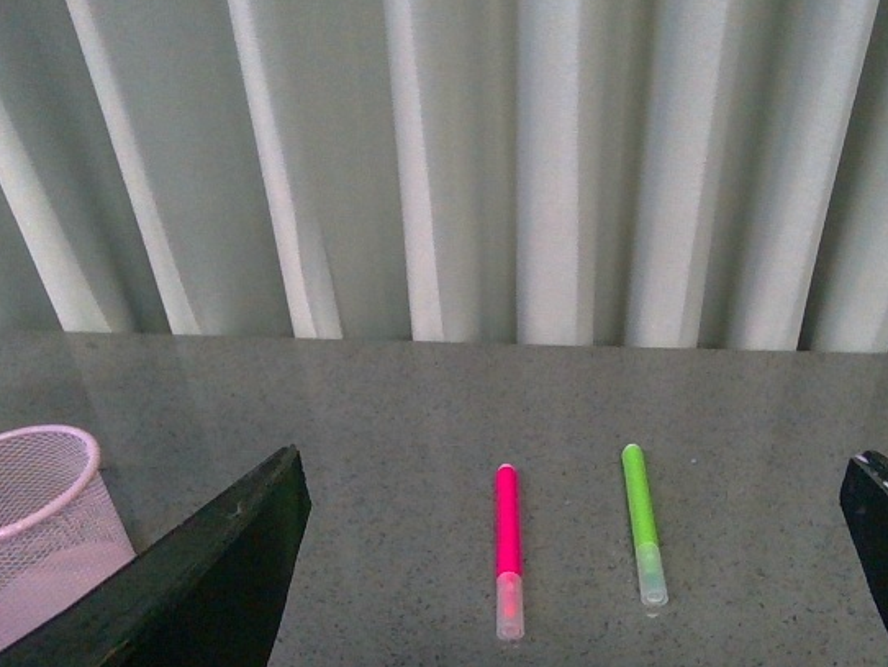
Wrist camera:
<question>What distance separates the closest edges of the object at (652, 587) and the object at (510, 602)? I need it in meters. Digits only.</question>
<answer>0.07</answer>
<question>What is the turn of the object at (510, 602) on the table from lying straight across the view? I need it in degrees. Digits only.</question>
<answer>87</answer>
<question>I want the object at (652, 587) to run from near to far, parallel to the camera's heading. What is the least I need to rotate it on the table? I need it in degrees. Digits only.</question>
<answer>9</answer>
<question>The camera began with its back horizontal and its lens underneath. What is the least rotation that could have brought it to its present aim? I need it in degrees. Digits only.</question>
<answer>61</answer>
